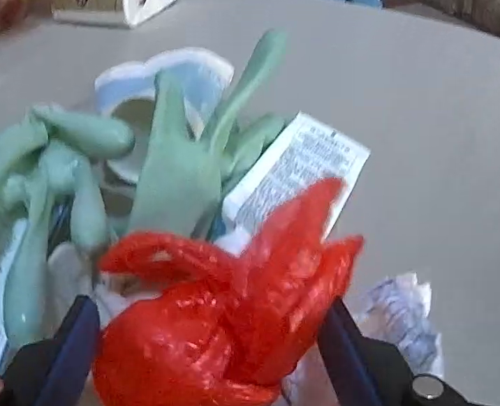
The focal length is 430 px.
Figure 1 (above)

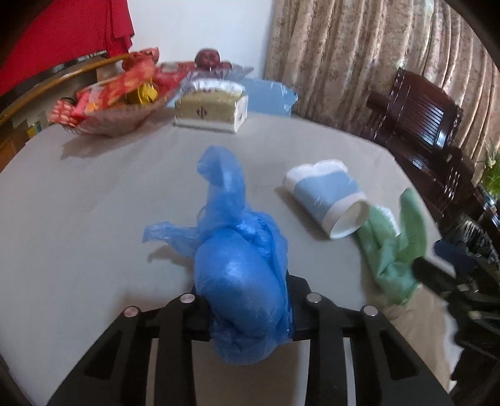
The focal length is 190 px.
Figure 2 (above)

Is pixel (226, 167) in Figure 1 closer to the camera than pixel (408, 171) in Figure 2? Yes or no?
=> Yes.
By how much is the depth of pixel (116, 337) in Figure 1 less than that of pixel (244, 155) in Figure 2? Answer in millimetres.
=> 147
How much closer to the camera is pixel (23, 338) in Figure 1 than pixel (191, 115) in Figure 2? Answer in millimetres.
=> 178
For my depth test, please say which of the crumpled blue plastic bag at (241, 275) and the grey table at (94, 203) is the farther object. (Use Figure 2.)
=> grey table
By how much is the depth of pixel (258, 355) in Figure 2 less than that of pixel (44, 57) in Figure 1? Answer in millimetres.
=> 280
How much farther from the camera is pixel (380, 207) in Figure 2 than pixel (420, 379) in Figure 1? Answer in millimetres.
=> 143
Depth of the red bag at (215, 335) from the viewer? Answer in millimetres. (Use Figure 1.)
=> 108
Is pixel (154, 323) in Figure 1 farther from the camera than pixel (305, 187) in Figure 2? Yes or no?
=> No.
